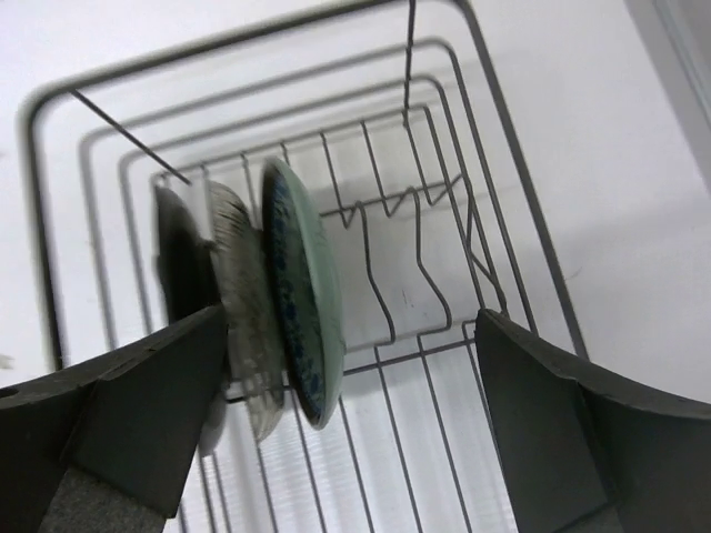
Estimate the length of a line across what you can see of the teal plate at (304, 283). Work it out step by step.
Real span ~ 12.3 cm
Opposite edges: (283, 163), (328, 418)
Span in pixels = sqrt((328 - 283)**2 + (418 - 163)**2) = 259 px
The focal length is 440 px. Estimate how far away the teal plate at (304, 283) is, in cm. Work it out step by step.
Distance = focal length * real span / span in pixels = 440 * 12.3 / 259 = 20.9 cm
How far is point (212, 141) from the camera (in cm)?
34.3
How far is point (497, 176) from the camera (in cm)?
32.3
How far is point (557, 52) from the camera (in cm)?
33.4
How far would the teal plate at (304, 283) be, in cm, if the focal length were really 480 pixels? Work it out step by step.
Distance = focal length * real span / span in pixels = 480 * 12.3 / 259 = 22.8 cm
